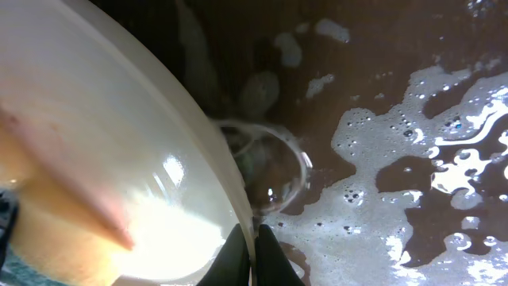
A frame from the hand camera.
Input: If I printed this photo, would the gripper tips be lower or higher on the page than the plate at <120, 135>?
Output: The gripper tips are lower in the photo.
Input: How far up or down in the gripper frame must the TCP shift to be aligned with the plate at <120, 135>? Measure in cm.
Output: In the end effector's frame, the vertical correction needed to align with the plate at <120, 135> is 4 cm up.
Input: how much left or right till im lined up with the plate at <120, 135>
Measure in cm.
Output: Roughly 4 cm to the left for the plate at <120, 135>.
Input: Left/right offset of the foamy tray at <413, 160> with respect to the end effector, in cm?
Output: 5 cm to the right to line up with the foamy tray at <413, 160>.
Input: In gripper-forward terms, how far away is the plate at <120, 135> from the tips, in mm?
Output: 8 mm.
